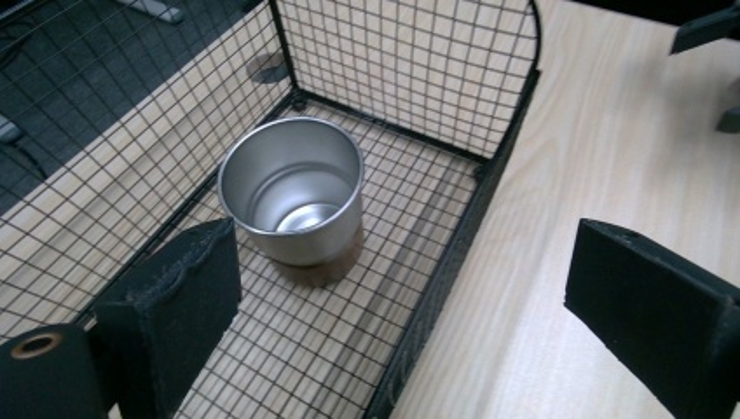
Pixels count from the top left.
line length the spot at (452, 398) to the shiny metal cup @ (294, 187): 16.9cm.
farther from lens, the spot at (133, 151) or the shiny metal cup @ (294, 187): The spot at (133, 151).
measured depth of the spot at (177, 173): 32.2cm.
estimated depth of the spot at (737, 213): 27.8cm.
